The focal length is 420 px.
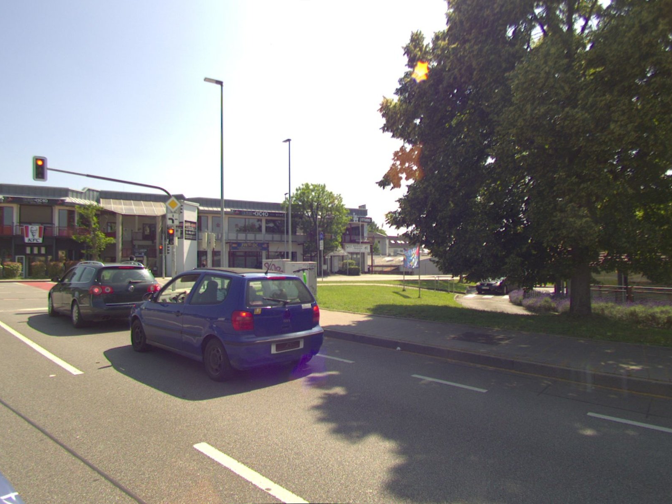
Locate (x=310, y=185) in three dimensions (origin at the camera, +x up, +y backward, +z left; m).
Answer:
(7.93, -51.52, 3.20)

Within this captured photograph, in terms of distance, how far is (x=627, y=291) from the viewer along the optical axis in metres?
15.7

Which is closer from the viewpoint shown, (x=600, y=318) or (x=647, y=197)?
(x=647, y=197)

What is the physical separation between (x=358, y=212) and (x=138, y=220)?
2888cm

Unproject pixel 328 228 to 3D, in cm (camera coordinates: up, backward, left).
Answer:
(278, -5092, 97)

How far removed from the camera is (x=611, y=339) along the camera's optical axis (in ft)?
24.8

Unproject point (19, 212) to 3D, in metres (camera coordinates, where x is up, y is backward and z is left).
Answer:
(3.74, -38.55, 30.57)

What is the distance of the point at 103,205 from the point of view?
4334 cm

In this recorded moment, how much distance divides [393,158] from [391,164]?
727 millimetres

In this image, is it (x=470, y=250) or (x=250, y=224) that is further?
(x=250, y=224)

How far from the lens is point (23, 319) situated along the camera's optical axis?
10.6 m

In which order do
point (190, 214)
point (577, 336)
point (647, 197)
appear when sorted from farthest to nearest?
1. point (190, 214)
2. point (647, 197)
3. point (577, 336)

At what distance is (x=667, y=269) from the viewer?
9416mm

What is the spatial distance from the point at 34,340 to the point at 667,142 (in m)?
11.8

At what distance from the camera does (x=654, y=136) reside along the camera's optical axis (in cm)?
733

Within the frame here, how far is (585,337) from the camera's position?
7.85 meters

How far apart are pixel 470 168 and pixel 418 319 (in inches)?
144

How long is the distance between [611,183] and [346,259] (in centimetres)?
4447

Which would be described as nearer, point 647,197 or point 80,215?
point 647,197

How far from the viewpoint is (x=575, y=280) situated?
1077 cm

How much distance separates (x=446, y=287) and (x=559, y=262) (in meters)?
18.5

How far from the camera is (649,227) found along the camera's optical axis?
807 centimetres

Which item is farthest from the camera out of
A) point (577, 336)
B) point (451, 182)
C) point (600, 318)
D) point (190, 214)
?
point (190, 214)
